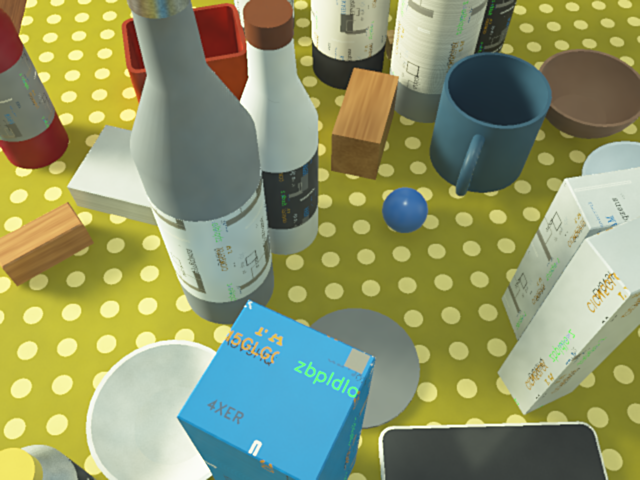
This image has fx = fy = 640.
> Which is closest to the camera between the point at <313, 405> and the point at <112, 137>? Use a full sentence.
In this photo, of the point at <313, 405> and the point at <112, 137>, the one closer to the camera is the point at <313, 405>.
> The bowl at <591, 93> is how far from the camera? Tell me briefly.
The depth of the bowl at <591, 93> is 65.4 cm.
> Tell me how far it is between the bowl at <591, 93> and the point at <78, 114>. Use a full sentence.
A string stretched from the bowl at <591, 93> to the point at <78, 114> would measure 52.2 cm.
